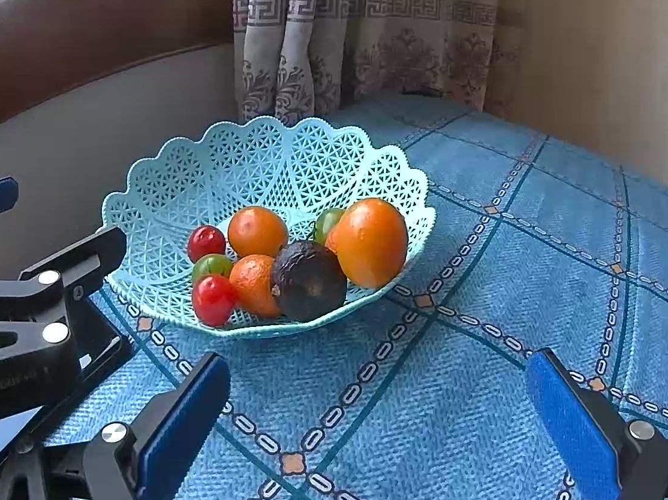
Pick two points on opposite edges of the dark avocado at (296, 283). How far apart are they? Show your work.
Real span ~ 3.6 cm
Edges: (272, 295), (338, 263)
Span in the image = sqrt((338 - 272)**2 + (295 - 263)**2) = 73 px
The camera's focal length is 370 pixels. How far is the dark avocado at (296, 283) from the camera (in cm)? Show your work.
Depth = focal length * real span / span in the image = 370 * 3.6 / 73 = 18.2 cm
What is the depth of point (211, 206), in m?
0.273
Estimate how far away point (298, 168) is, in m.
0.303
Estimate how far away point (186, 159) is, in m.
0.263
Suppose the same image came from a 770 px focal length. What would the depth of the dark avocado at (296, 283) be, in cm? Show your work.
Depth = focal length * real span / span in the image = 770 * 3.6 / 73 = 38.0 cm
